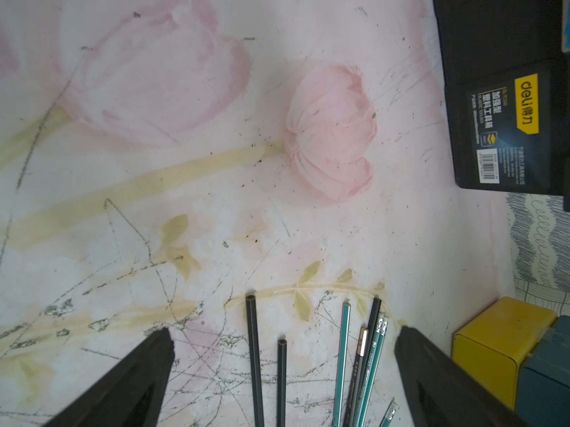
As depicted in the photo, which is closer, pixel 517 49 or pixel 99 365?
pixel 99 365

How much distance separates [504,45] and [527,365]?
0.355m

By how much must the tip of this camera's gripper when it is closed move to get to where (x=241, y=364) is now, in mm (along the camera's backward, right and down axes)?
(-84, -32, 57)

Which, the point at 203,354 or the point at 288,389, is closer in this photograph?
the point at 203,354

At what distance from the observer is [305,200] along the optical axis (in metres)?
0.196

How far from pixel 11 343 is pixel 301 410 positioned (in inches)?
8.21

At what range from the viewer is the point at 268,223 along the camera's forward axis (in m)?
0.180

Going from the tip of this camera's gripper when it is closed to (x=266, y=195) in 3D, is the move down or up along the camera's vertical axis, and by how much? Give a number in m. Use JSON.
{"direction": "up", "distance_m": 0.061}

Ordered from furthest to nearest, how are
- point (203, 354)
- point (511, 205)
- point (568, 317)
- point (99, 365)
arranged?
point (511, 205) > point (568, 317) > point (203, 354) > point (99, 365)

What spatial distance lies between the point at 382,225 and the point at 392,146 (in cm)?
7.8

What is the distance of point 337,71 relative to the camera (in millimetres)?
200

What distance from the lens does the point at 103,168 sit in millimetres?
124

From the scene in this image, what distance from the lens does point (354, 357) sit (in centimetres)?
25.2

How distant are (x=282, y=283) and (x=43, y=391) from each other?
0.466 ft

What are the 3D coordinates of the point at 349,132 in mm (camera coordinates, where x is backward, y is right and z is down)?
(-215, 58, -69)

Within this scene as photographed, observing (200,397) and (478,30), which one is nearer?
(200,397)

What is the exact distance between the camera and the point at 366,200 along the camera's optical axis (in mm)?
237

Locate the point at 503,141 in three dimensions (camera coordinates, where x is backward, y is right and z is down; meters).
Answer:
(-0.264, 0.242, -0.076)

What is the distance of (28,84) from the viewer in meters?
0.106

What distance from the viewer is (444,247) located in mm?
335

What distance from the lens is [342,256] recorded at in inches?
8.93

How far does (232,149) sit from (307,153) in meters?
0.063

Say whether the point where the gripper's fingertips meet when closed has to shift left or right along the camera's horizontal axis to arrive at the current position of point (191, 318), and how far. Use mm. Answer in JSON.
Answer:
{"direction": "left", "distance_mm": 61}

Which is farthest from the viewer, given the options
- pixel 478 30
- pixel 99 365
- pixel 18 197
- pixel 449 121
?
pixel 449 121

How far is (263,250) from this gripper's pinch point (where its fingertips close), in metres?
0.089

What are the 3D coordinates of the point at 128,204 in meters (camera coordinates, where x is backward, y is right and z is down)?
(-0.132, -0.086, -0.005)

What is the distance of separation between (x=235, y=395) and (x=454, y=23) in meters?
0.393
